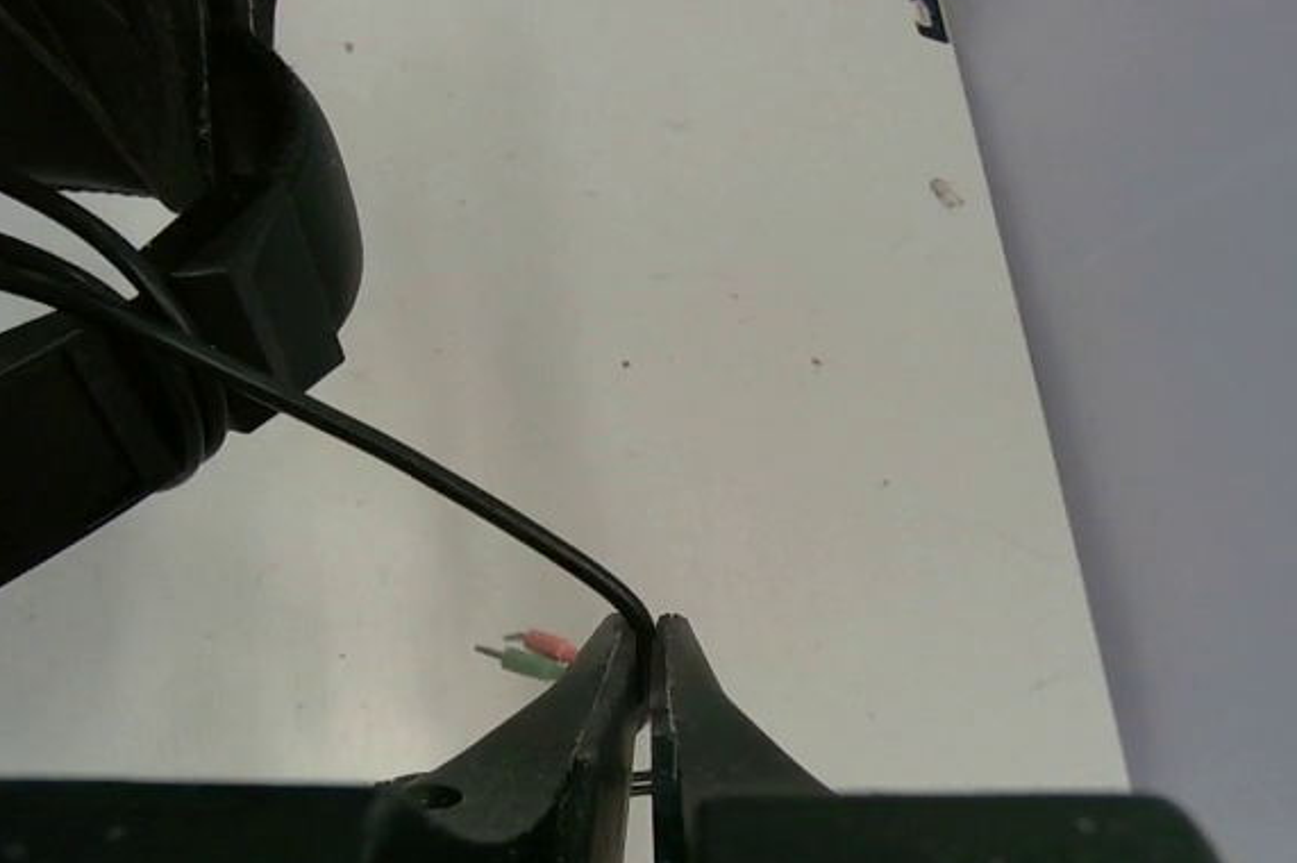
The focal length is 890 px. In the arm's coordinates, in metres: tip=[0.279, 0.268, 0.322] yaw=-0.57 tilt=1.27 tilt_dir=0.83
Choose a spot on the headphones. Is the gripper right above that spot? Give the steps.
Headphones: pixel (173, 255)
Spot straight below the gripper: (354, 773)
Gap right in the image ≈ -0.077 m
Gap up in the image ≈ 0.039 m
Image right, in the arm's axes = (cos(yaw), sin(yaw)) = (cos(-0.57), sin(-0.57)) = (0.842, -0.540)
Image up, in the arm's axes = (-sin(yaw), cos(yaw)) = (0.540, 0.842)
Move = gap right * image right + gap up * image up = -0.077 * (0.842, -0.540) + 0.039 * (0.540, 0.842) = (-0.044, 0.074) m
Target = tip + move = (0.279, 0.268) + (-0.044, 0.074) = (0.235, 0.342) m
Distance to move = sqrt((-0.044)^2 + 0.074^2) = 0.086 m
Lined up (within 0.02 m)? 0.086 >= 0.02, so no
